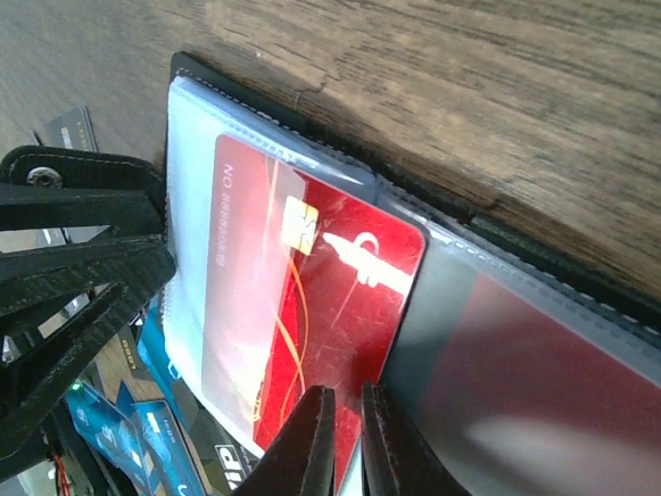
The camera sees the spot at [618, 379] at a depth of 6.1 cm.
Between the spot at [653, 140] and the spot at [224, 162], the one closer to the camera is the spot at [653, 140].
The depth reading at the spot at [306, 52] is 9.6 cm.
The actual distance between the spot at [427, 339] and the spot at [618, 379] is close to 3.1 cm.
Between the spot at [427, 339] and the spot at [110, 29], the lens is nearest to the spot at [427, 339].
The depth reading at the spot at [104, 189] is 14.9 cm.
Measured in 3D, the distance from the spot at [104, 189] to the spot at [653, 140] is 15.0 cm.
